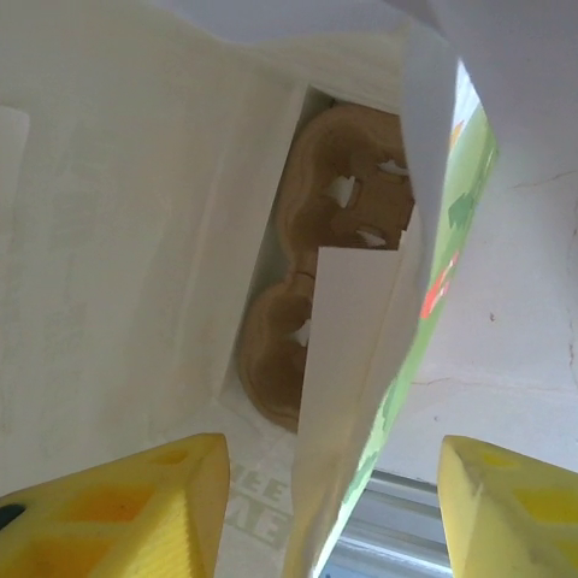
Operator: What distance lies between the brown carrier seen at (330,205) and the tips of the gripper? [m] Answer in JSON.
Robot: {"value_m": 0.240}
